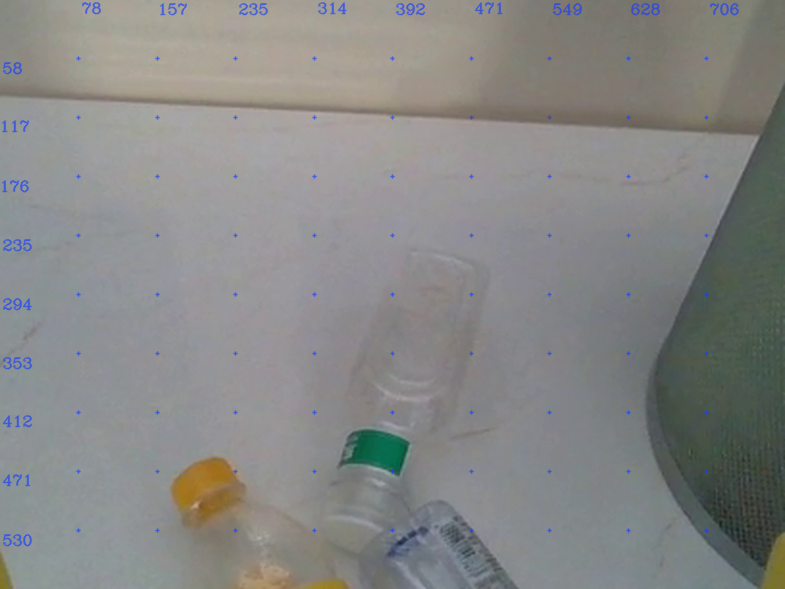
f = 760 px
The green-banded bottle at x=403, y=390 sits 0.281 m from the gripper's fingertips.
